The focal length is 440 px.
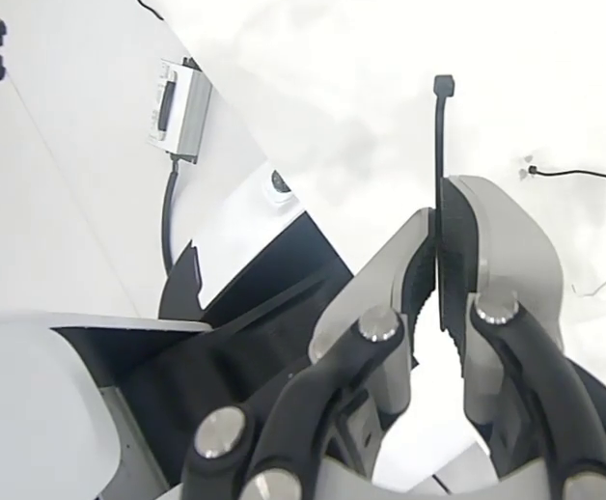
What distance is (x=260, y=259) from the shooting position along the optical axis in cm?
79.3

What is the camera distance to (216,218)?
876mm

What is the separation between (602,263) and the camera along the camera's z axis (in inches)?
8.49

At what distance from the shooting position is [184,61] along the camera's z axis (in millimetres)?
1312

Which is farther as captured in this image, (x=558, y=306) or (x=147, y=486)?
(x=147, y=486)

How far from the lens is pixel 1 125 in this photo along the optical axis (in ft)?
6.427

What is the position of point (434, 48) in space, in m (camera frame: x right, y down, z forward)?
(0.085, -0.134, 0.261)

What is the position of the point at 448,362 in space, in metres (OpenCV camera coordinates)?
(0.100, 0.077, 0.290)

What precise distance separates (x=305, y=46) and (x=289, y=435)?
1.014 feet

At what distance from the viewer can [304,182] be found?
0.339 meters

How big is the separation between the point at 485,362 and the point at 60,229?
192.6 centimetres

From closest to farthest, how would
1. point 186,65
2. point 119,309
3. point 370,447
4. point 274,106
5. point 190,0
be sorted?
1. point 370,447
2. point 274,106
3. point 190,0
4. point 186,65
5. point 119,309

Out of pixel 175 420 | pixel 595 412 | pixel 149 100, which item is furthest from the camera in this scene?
pixel 149 100

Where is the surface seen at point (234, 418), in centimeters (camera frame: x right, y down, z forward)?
(-0.9, 2.7, 8.2)

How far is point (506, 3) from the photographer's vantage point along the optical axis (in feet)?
0.748

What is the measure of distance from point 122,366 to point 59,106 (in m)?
1.355

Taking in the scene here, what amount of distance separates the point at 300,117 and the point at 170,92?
1.096 metres

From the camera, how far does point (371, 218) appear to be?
30.8 cm

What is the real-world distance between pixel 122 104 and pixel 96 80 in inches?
5.60

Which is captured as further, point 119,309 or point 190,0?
point 119,309

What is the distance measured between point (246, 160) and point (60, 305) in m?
0.970

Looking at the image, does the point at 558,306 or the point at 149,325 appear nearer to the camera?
the point at 558,306

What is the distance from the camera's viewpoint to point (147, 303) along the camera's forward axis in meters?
1.598
